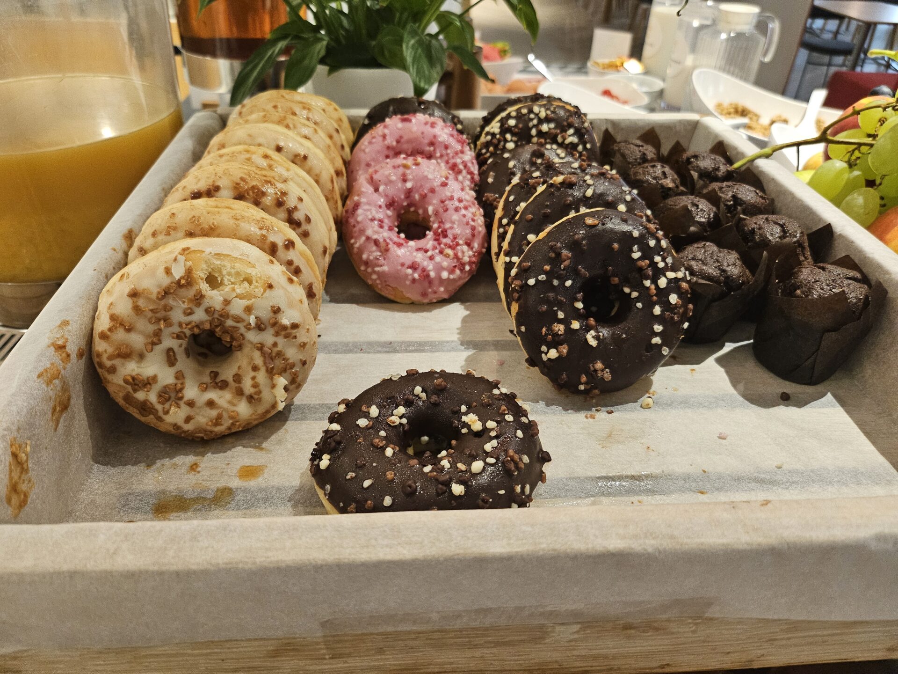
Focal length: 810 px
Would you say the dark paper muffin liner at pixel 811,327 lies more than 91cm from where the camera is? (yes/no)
no
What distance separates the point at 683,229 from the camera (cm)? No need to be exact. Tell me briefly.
That's 43cm.
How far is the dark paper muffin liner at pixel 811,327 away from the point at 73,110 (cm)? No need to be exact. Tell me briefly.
37cm or so.
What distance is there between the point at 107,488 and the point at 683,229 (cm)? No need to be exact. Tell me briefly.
I'd say 31cm.
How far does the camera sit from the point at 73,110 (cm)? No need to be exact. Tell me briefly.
Somewhere near 39cm.
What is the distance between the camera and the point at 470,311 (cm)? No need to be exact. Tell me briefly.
45cm or so.
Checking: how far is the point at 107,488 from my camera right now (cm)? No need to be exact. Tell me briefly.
Maybe 34cm.
